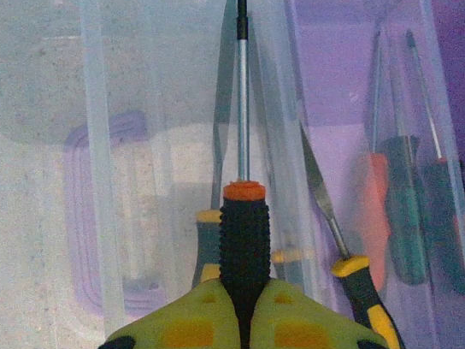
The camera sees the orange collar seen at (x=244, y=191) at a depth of 83 millimetres.
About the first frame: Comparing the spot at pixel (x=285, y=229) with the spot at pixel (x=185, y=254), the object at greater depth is the spot at pixel (x=185, y=254).
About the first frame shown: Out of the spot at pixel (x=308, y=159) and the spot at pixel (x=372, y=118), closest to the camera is the spot at pixel (x=308, y=159).
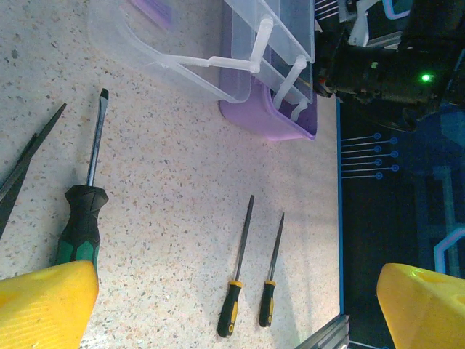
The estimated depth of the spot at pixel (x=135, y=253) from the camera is 237 millimetres.
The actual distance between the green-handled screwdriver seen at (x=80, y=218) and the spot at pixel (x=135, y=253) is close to 69 millimetres.
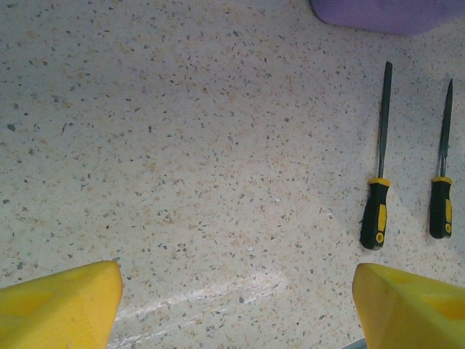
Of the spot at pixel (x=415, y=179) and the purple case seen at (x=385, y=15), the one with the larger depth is the spot at pixel (x=415, y=179).
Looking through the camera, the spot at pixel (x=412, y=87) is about 280 millimetres away.
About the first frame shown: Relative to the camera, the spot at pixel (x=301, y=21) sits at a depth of 239 millimetres.
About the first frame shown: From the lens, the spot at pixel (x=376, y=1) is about 224 millimetres away.
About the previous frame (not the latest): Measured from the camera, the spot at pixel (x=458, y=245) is 632 millimetres away.
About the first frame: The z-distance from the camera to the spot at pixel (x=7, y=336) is 203 millimetres.
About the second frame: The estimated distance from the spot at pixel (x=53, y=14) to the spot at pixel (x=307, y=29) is 198 millimetres.
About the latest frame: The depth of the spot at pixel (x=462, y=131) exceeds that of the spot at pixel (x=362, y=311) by 221 millimetres.
